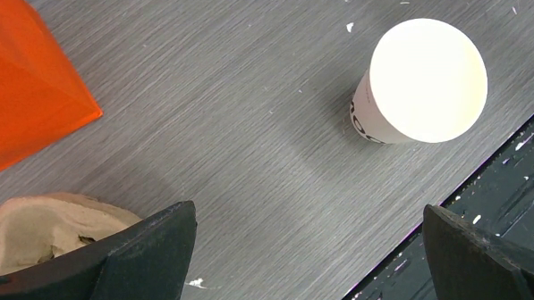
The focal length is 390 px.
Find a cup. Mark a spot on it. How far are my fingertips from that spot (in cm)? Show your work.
Where the fingertips would meet: at (308, 210), depth ≈ 14.9 cm
Cup: at (419, 99), depth ≈ 26.7 cm
Ahead = object depth - fingertip depth = 26.7 - 14.9 = 11.8 cm
Right of the fingertips ≈ 7.5 cm
Down from the fingertips ≈ -6.3 cm
Total distance = sqrt(ahead^2 + right^2 + down^2) = sqrt(11.8^2 + 7.5^2 + (-6.3)^2) = 15.3 cm
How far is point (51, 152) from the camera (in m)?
0.328
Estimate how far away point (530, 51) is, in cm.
41.2
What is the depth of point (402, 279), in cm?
36.8
